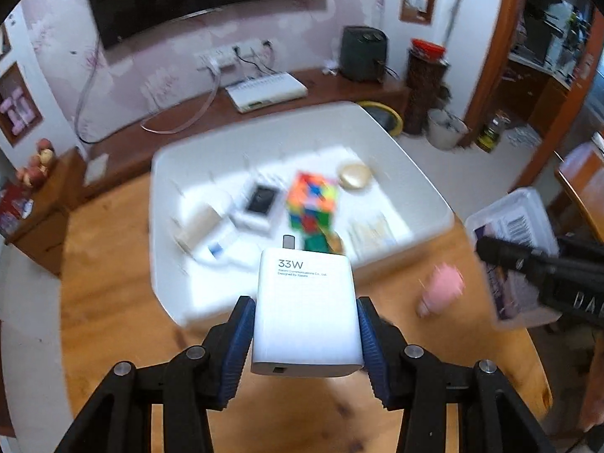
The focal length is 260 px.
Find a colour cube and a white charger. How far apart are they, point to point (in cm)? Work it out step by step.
Colour cube: pixel (312, 196), depth ≈ 29.2 cm
White charger: pixel (305, 330), depth ≈ 9.9 cm
Offset in the image plane ≈ 8.5 cm
Depth offset = 29.2 − 9.9 = 19.3 cm
Straight-line distance = √(offset in the image plane² + depth offset²) = √(8.5² + 19.3²) = 21.1 cm
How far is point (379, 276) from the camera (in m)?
0.299
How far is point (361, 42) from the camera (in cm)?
93.1
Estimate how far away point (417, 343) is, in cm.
25.4
